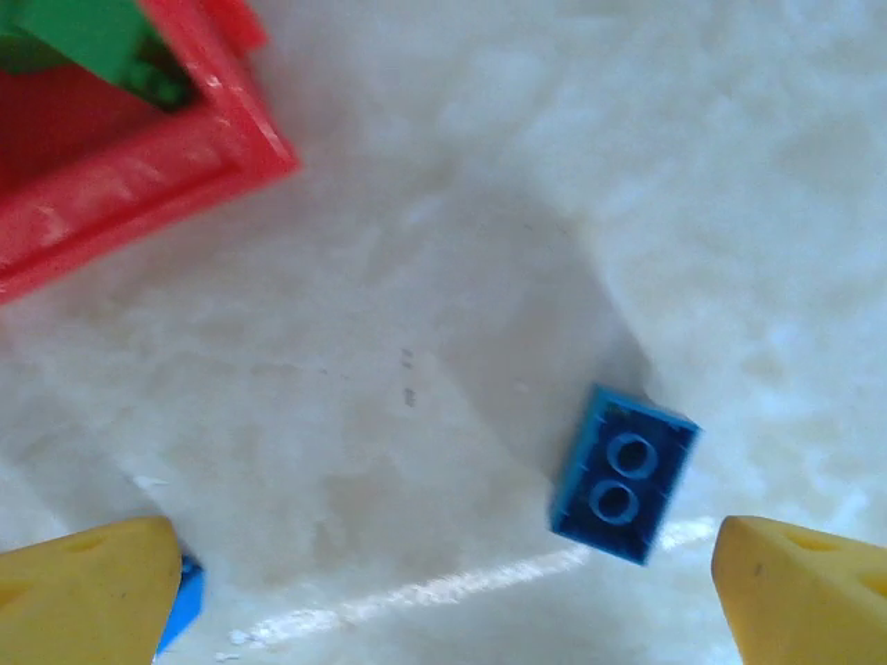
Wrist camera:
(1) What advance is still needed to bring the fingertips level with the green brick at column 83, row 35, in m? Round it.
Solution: That'd be 0.12m.
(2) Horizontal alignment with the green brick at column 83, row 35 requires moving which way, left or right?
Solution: Left, no doubt.
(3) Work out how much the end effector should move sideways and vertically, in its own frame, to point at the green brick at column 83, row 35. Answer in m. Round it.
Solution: Go 0.11m to the left and 0.08m up.
